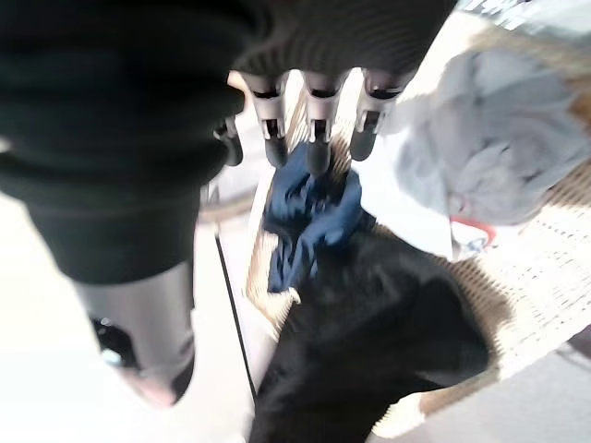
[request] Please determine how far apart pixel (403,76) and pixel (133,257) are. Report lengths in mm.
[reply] The distance is about 94 mm.
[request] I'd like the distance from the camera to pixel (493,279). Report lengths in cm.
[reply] Depth: 25.8 cm.
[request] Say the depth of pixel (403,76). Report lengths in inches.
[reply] Its depth is about 3.6 in.
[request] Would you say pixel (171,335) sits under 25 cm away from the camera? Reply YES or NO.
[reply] YES.
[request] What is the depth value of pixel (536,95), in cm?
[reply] I'd say 18.4 cm.
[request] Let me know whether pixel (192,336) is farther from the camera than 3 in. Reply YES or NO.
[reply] YES.
